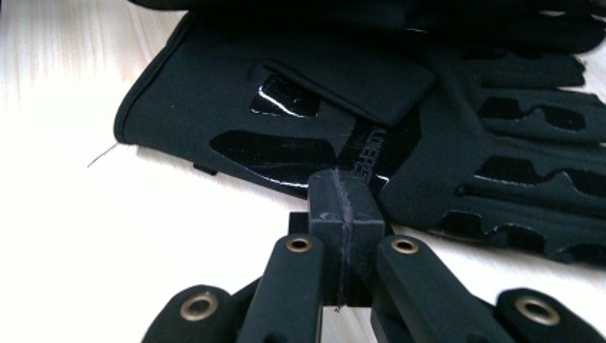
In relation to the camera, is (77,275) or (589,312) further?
(77,275)

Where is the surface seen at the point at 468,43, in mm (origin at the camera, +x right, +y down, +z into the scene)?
(82, -63, 153)

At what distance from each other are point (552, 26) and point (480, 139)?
73 millimetres

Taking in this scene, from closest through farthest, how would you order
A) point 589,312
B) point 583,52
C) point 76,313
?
point 589,312
point 76,313
point 583,52

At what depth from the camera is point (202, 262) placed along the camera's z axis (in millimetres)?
118

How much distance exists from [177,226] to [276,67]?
8.3 centimetres

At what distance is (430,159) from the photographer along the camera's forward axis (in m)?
0.124

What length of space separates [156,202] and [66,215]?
4.1 cm

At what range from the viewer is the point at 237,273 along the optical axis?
4.38 inches

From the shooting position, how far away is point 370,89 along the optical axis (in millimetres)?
133

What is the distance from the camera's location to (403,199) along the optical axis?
10.6 centimetres

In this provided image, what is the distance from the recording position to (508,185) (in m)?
0.115

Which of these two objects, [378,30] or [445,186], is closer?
[445,186]

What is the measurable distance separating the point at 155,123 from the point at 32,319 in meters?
0.085

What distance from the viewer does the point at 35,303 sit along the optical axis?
11.8cm

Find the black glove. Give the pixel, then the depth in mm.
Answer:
(300, 92), 136 mm

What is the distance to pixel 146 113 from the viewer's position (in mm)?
133

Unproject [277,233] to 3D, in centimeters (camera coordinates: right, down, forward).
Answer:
(-0.9, 2.3, 11.4)
